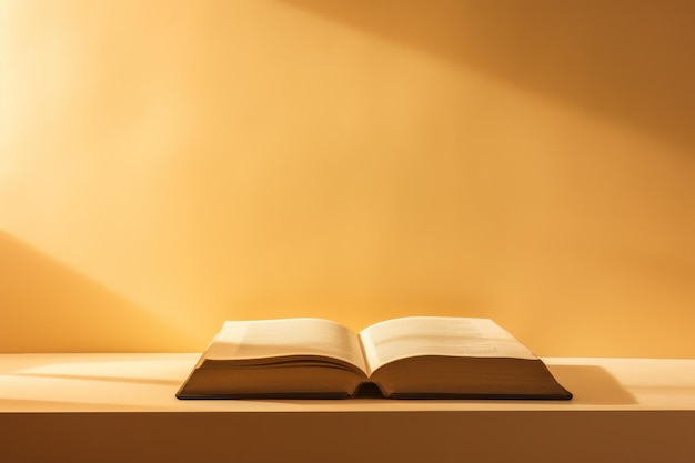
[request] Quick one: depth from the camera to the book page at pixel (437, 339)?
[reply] 1.07 meters
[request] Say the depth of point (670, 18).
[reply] 1.23 meters
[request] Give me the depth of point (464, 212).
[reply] 1.24 meters
